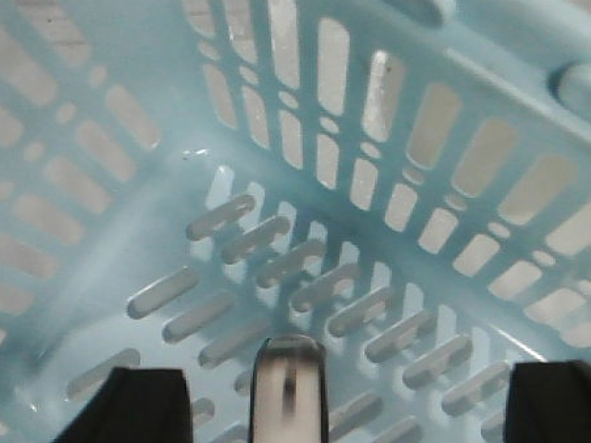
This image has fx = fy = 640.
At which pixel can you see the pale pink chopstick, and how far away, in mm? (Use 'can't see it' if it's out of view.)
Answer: can't see it
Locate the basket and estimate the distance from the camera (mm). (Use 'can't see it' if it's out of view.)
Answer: x=471, y=135, 196 millimetres
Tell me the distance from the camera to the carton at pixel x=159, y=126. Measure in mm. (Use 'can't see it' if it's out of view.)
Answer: can't see it
